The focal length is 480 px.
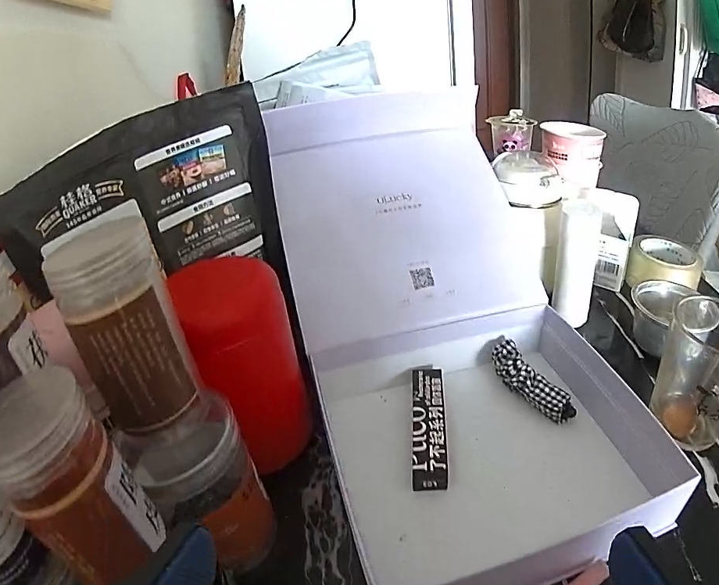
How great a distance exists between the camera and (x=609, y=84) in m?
2.452

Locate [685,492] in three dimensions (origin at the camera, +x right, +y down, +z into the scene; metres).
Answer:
(0.207, 0.118, 0.233)

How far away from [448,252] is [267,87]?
371mm

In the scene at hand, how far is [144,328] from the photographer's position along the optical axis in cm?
21.5

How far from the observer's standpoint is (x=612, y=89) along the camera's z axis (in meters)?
2.445

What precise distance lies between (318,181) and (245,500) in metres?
0.305

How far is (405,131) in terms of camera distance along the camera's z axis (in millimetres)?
493

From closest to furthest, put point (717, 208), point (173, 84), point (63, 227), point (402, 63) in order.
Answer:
point (63, 227), point (717, 208), point (173, 84), point (402, 63)

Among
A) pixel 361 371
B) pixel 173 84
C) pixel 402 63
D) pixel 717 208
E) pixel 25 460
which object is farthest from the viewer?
pixel 402 63

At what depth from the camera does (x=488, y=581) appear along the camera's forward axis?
216 mm

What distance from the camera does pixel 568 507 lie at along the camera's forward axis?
287 mm

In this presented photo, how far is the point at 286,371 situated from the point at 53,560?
20.0 centimetres

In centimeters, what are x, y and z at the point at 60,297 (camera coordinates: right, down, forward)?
(-14.1, -0.4, 19.6)

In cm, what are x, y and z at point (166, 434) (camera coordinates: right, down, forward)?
(-10.6, 7.2, 23.6)

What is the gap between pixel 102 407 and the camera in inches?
8.88

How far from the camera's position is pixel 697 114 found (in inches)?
25.98

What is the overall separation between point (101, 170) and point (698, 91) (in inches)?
79.48

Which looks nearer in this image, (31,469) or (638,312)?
(31,469)

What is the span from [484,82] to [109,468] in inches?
156.25

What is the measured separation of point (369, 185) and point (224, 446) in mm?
293

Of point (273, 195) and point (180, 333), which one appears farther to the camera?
point (273, 195)

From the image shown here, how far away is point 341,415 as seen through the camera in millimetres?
395

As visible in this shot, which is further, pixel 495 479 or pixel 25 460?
pixel 495 479
